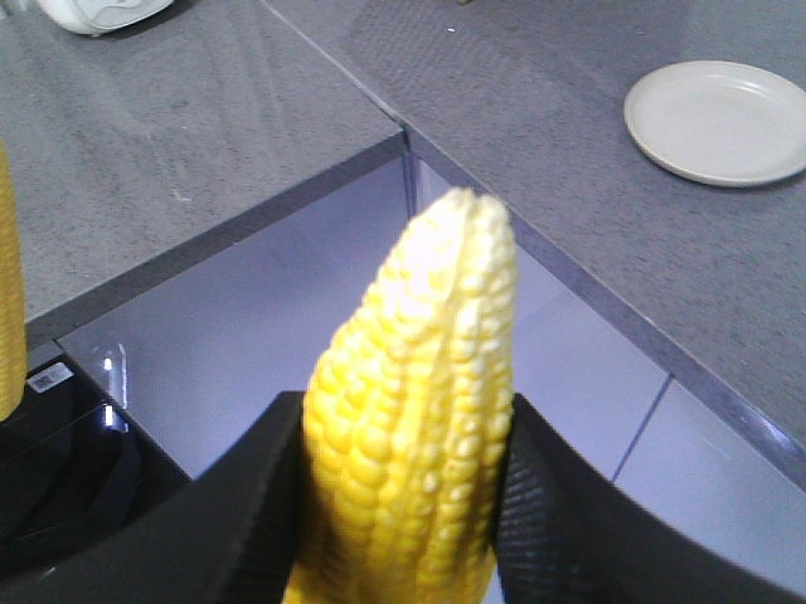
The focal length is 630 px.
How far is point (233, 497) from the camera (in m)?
0.081
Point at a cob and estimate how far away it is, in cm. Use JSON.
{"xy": [407, 405], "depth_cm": 9.7}
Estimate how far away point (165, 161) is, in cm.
73.9
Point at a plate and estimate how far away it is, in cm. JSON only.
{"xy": [720, 122], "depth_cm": 70.1}
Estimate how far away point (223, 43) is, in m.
0.915
